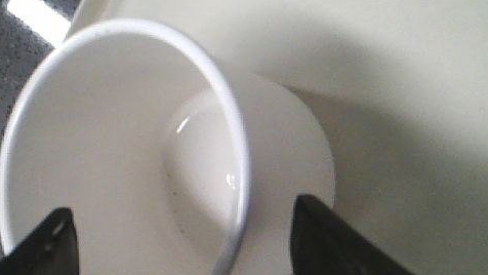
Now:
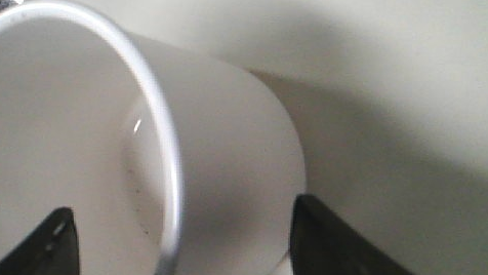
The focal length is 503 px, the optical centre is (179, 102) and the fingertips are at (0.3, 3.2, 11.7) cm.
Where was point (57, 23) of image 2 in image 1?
[135, 37]
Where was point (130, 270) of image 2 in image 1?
[170, 264]
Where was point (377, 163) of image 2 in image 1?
[399, 170]
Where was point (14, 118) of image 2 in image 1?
[81, 121]
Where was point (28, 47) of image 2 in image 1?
[104, 58]
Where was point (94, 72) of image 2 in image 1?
[151, 82]
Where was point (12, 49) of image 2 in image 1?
[91, 59]
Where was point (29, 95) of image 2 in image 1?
[95, 101]
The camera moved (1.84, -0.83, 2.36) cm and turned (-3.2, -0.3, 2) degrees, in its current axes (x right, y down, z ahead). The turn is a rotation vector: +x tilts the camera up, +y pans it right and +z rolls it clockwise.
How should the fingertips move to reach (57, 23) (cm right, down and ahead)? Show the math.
Same point in image 1: (135, 37)
Lens distortion: small
Corrected for the turn = (135, 37) rotated by (3.2, 0.3, -2) degrees = (135, 10)
Shift in x = 135 - 57 = 78 px
Pixels from centre = 135 - 179 = -44 px
Depth = (focal length × move right - pixels from centre × move ahead) / shift = (503 × 1.84 - (-44) × 2.36) / 78 = (925.52 - (-103.84)) / 78 = 1029.36 / 78 = 13.2 cm
Right of the camera = (x - centre x) × depth / focal length = (57 - 179) × 13.2 / 503 = -3.2 cm
Down from the camera = (y - centre y) × depth / focal length = (23 - 102) × 13.2 / 503 = -2.1 cm
Offset = (right, down, depth) - fingertips = (-3.2, -2.1, 13.2) - (0.3, 3.2, 11.7) = (-3.5, -5.3, 1.5) cm
If I closed now, would that point be between the fingertips? no
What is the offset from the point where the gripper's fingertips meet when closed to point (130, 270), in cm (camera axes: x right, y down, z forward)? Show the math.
Same point in image 1: (170, 264)
Lens distortion: small
Corrected for the turn = (170, 264) rotated by (3.2, 0.3, -2) degrees = (178, 234)
Shift in x = 178 - 130 = 48 px
Pixels from centre = 178 - 179 = -1 px
Depth = (focal length × move right - pixels from centre × move ahead) / shift = (503 × 1.84 - (-1) × 2.36) / 48 = (925.52 - (-2.36)) / 48 = 927.88 / 48 = 19.3 cm
Right of the camera = (x - centre x) × depth / focal length = (130 - 179) × 19.3 / 503 = -1.9 cm
Down from the camera = (y - centre y) × depth / focal length = (270 - 102) × 19.3 / 503 = 6.4 cm
Offset = (right, down, depth) - fingertips = (-1.9, 6.4, 19.3) - (0.3, 3.2, 11.7) = (-2.2, 3.2, 7.6) cm
If I closed now, would that point be between the fingertips? no
